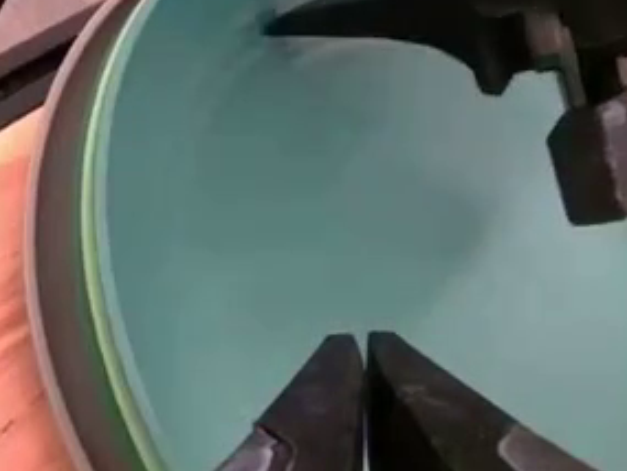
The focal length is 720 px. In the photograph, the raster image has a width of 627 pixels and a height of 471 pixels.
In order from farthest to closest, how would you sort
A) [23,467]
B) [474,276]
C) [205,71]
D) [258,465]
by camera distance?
[474,276]
[205,71]
[23,467]
[258,465]

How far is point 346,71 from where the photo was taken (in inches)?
9.09

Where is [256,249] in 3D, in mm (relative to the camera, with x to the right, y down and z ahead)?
(-16, 4, 201)

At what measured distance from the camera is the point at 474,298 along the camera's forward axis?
23.1 cm

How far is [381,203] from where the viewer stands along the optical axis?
226 millimetres

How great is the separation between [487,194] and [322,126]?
0.064 meters

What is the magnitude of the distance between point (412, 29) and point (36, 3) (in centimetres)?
96.5

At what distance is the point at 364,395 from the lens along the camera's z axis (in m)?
0.085

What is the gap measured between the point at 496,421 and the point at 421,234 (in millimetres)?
157

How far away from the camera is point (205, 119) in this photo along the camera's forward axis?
0.654ft

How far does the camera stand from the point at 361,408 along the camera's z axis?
0.266ft

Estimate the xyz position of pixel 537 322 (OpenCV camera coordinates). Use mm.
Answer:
(74, 29, 238)

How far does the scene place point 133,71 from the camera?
6.87 inches

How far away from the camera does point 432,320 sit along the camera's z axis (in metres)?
0.221

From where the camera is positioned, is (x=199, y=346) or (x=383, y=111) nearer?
(x=199, y=346)

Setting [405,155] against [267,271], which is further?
[405,155]

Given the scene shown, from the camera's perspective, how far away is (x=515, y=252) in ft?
0.801

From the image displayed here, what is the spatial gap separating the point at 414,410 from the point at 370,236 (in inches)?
5.70

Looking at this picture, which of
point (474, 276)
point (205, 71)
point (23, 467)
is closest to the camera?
point (23, 467)

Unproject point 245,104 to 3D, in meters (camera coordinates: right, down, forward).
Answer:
(-0.020, -0.038, 0.209)

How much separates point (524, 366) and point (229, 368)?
0.100m

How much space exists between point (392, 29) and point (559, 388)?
12.6 centimetres

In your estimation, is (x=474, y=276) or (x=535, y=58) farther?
(x=474, y=276)
